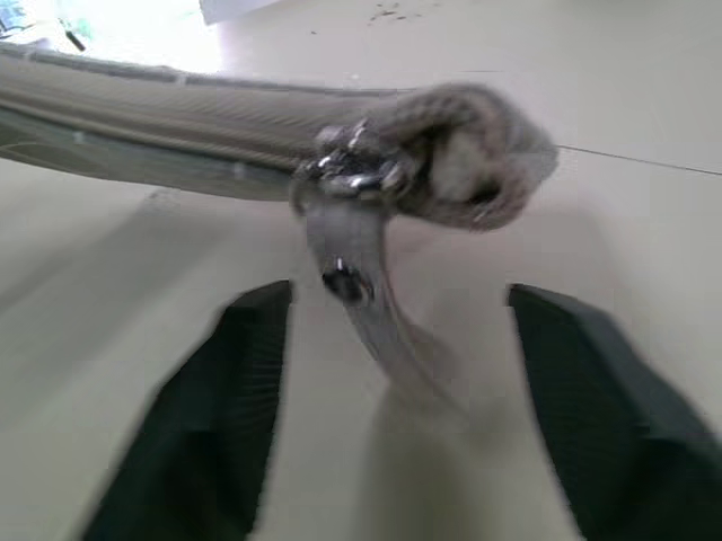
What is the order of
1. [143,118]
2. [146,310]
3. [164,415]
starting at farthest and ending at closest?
[146,310] → [143,118] → [164,415]

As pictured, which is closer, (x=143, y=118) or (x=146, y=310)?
(x=143, y=118)

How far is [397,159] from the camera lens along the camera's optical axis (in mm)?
82

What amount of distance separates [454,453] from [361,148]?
0.072m

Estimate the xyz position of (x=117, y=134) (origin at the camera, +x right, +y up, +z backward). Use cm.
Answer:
(-6.3, 3.6, -11.6)

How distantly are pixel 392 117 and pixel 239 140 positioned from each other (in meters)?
0.038

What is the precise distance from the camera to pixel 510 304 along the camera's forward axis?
0.093m

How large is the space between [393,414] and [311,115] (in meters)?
0.074

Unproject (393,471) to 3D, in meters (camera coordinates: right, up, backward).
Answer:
(0.009, -0.047, -0.103)

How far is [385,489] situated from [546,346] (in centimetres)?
4.9

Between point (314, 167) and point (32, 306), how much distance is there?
18.1cm

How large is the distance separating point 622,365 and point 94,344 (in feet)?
0.585

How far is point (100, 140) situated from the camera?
12.1 centimetres

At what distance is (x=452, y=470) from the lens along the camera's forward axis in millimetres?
100

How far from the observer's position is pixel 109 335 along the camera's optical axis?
175 mm

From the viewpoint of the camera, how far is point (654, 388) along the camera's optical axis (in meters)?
0.063

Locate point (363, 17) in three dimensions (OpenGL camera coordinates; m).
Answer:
(0.009, 0.278, -0.484)

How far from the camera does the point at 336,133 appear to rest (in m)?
0.084

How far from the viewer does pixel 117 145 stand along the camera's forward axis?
0.391 feet

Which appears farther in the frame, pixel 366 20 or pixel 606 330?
pixel 366 20

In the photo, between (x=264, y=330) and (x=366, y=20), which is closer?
(x=264, y=330)

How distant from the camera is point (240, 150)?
3.95 inches

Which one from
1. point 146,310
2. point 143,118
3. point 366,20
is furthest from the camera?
point 366,20
